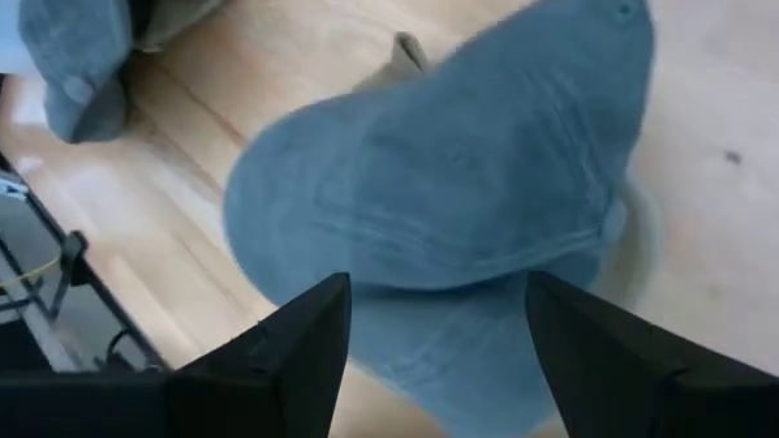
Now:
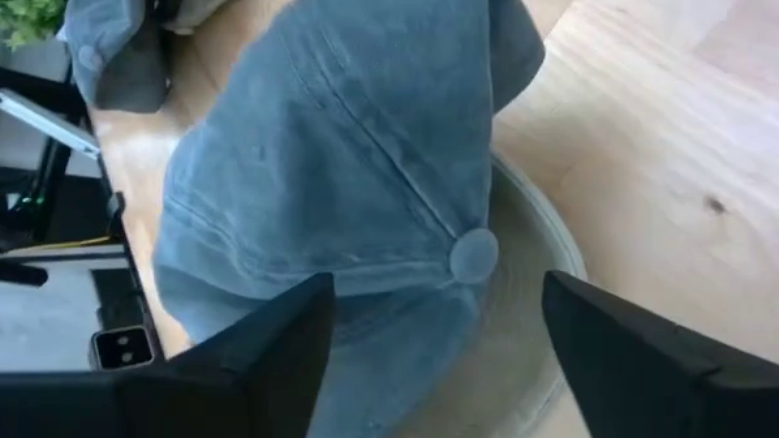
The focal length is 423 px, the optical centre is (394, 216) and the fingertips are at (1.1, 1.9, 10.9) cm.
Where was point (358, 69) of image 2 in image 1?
[577, 94]
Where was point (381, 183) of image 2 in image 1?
[569, 177]
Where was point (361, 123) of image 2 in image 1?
[570, 133]
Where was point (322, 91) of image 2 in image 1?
[548, 112]
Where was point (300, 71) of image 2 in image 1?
[529, 98]
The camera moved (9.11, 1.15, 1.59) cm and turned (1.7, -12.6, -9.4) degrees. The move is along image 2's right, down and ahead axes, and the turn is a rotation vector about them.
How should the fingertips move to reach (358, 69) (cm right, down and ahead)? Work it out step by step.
Same point in image 1: (577, 94)
Lens distortion: small
Without the rotation = (577, 94) rotated by (-1.7, 12.6, 9.4) degrees = (719, 135)
Parallax in x = 719 - 358 = 361 px
Pixels from centre = 719 - 394 = 325 px
Depth = (focal length * move right - pixels from centre * move ahead) / parallax = (423 * 9.11 - 325 * 1.59) / 361 = (3853.53 - 516.75) / 361 = 3336.78 / 361 = 9.2 cm
Right of the camera = (x - centre x) * depth / focal length = (358 - 394) * 9.2 / 423 = -0.8 cm
Down from the camera = (y - centre y) * depth / focal length = (69 - 216) * 9.2 / 423 = -3.2 cm
Offset = (right, down, depth) - fingertips = (-0.8, -3.2, 9.2) - (1.1, 1.9, 10.9) = (-1.9, -5.1, -1.7) cm
Between the fingers? no
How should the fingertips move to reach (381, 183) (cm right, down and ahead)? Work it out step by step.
Same point in image 1: (569, 177)
Lens distortion: small
Without the rotation = (569, 177) rotated by (-1.7, 12.6, 9.4) degrees = (694, 226)
Parallax in x = 694 - 381 = 313 px
Pixels from centre = 694 - 394 = 300 px
Depth = (focal length * move right - pixels from centre * move ahead) / parallax = (423 * 9.11 - 300 * 1.59) / 313 = (3853.53 - 477) / 313 = 3376.53 / 313 = 10.8 cm
Right of the camera = (x - centre x) * depth / focal length = (381 - 394) * 10.8 / 423 = -0.3 cm
Down from the camera = (y - centre y) * depth / focal length = (183 - 216) * 10.8 / 423 = -0.8 cm
Offset = (right, down, depth) - fingertips = (-0.3, -0.8, 10.8) - (1.1, 1.9, 10.9) = (-1.4, -2.7, -0.1) cm
Between the fingers? no
